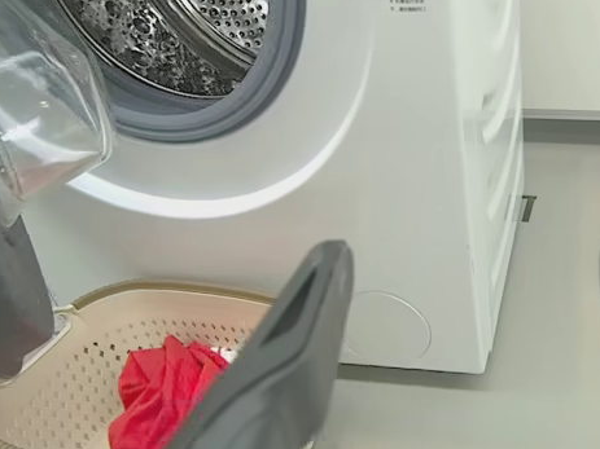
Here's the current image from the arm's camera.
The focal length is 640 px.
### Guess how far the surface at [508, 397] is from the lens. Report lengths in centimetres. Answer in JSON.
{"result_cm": 65.4}

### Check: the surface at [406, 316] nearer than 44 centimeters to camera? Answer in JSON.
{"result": false}

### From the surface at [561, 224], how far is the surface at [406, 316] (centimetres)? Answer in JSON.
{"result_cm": 40.3}

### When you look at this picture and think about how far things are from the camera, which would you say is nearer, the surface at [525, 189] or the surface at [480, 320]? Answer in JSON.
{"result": "surface at [480, 320]"}

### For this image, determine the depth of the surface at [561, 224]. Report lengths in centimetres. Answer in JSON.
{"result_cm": 91.3}

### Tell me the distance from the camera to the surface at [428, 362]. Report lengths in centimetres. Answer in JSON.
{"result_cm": 67.1}

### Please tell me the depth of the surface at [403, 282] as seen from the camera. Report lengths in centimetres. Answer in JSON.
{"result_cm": 62.2}

